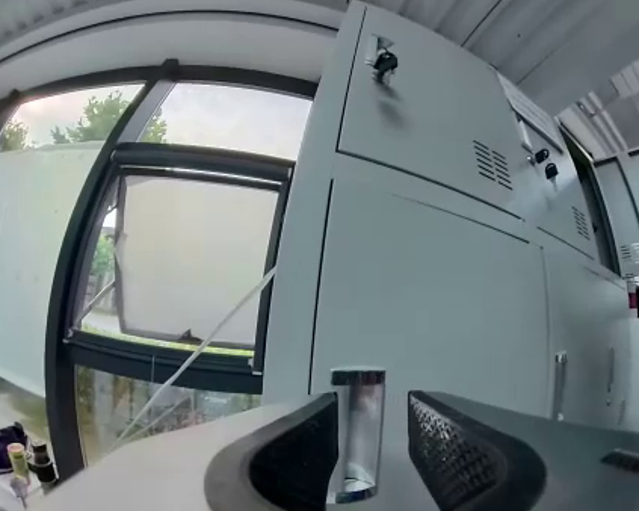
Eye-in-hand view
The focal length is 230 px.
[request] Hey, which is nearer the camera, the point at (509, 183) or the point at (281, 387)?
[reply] the point at (281, 387)
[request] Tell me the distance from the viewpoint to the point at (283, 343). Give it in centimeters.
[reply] around 14.6 centimetres
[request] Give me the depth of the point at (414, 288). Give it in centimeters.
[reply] around 17.1 centimetres
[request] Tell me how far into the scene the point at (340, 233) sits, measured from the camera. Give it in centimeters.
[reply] around 17.5 centimetres
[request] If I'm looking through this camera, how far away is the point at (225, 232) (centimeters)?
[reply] around 103.2 centimetres
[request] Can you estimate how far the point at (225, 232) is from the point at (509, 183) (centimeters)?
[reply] around 103.9 centimetres
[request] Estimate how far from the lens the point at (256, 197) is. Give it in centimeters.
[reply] around 107.5 centimetres
